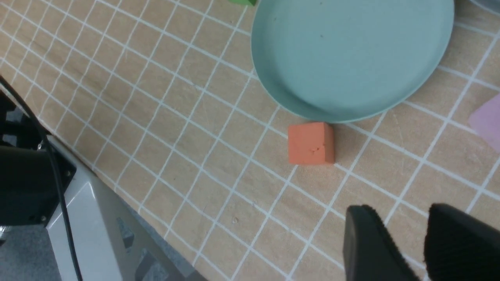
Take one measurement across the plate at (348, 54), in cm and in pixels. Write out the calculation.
Physical size ≈ 17.3 cm
Edges: (253, 61), (439, 61)
Size in the image = 439 - 253 = 186 px
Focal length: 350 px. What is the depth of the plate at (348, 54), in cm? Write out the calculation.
Distance from the camera = focal length · physical size / size in the image = 350 · 17.3 / 186 = 32.6 cm
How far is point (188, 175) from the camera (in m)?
0.41
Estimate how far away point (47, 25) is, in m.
0.56
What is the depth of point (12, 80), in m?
0.57
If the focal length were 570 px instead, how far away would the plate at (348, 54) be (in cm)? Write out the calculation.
Distance from the camera = focal length · physical size / size in the image = 570 · 17.3 / 186 = 53.0 cm
